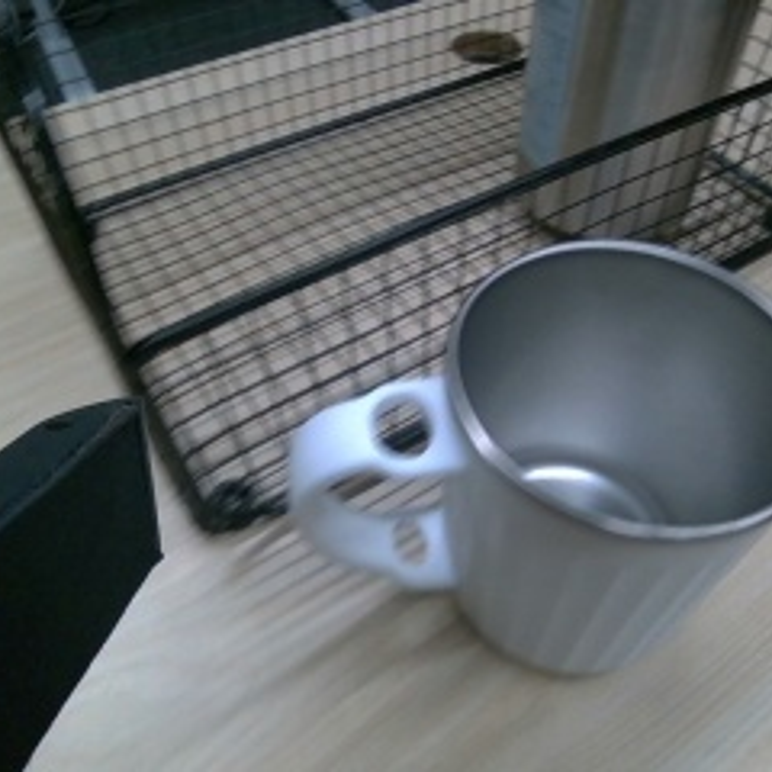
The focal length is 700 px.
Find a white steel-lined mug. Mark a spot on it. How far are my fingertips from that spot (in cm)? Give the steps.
Where the fingertips would meet: at (490, 432), depth ~ 11.4 cm
White steel-lined mug: at (628, 403), depth ~ 22.1 cm
Forward = object depth - fingertip depth = 22.1 - 11.4 = 10.7 cm
Right of the fingertips ~ 5.3 cm
Down from the fingertips ~ -0.2 cm
Total distance = sqrt(forward**2 + right**2 + down**2) = sqrt(10.7**2 + 5.3**2 + (-0.2)**2) = 11.9 cm
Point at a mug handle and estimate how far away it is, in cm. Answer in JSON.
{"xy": [339, 451], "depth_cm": 15.9}
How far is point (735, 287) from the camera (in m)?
0.17
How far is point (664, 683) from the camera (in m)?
0.21
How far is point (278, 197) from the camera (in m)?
0.36
